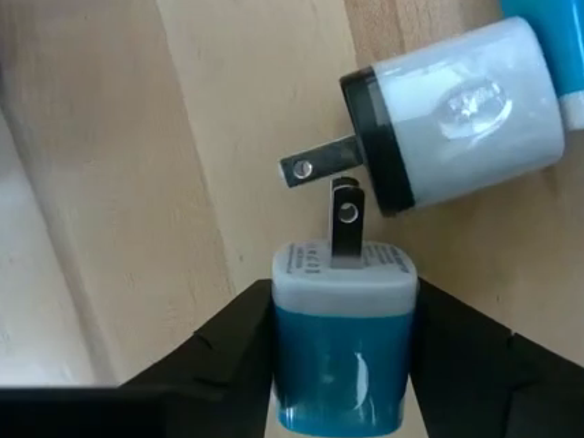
Question: Depth to pixel (450, 70), please.
Answer: The depth is 7.3 cm.

Question: If I'm looking through this camera, how far away is pixel (337, 41)?
Answer: It's about 10.0 cm away.

Question: Report the depth value at pixel (7, 354).
Answer: I'd estimate 13.3 cm.

Question: how far away is pixel (336, 51) from the camera in this shot
Answer: 10.1 cm or so.

